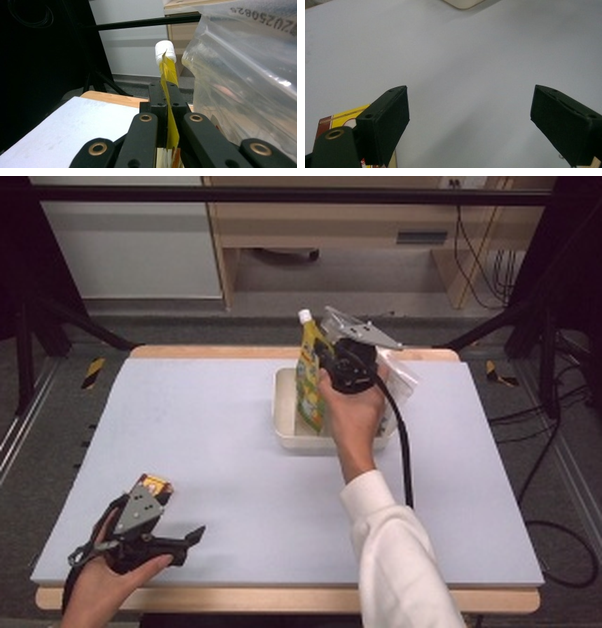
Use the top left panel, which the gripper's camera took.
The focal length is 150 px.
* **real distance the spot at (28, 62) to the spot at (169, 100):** 1.4 meters
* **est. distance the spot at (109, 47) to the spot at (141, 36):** 0.4 meters
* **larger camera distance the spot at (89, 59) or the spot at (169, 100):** the spot at (89, 59)
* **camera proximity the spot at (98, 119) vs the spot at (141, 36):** the spot at (98, 119)
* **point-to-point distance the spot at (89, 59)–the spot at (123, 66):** 0.4 meters
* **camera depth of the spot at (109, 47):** 1.6 meters
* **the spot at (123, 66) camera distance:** 1.7 meters
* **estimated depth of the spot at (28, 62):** 1.2 meters
